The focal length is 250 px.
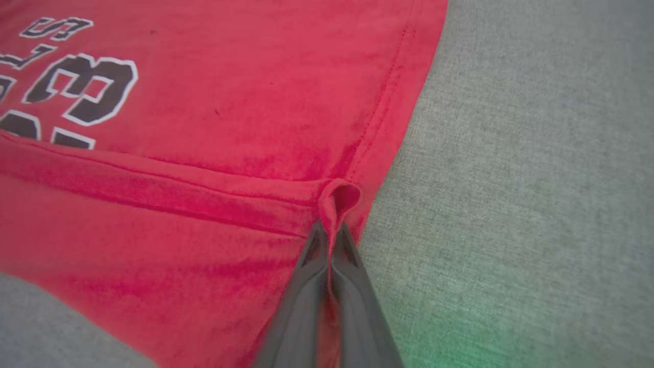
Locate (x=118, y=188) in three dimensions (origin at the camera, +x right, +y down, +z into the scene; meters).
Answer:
(-0.091, 0.002, 0.108)

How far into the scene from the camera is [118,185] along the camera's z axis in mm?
108

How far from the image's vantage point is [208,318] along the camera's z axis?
88mm

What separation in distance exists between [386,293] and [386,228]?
0.076 ft

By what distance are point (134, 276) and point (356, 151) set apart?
0.100 meters

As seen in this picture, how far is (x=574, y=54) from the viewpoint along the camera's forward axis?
0.420 feet

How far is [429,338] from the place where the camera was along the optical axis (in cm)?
8.4

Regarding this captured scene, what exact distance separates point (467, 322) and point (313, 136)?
0.090 m

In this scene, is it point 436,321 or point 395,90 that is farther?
point 395,90

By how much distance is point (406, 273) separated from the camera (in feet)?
0.302

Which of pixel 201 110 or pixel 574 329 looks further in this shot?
pixel 201 110

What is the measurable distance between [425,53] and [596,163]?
8.9 centimetres

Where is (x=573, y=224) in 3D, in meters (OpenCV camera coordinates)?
(0.095, 0.015, 0.093)

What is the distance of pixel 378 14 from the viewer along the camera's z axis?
0.135m

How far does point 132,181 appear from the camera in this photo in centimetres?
10.7

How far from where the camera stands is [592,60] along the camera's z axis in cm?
12.6

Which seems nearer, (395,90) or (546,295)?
(546,295)

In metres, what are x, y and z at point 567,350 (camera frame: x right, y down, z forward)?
(0.081, 0.056, 0.079)

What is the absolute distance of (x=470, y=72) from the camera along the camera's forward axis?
0.125 meters

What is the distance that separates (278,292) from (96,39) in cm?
19.6

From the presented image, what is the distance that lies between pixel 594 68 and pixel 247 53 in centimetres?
18.2
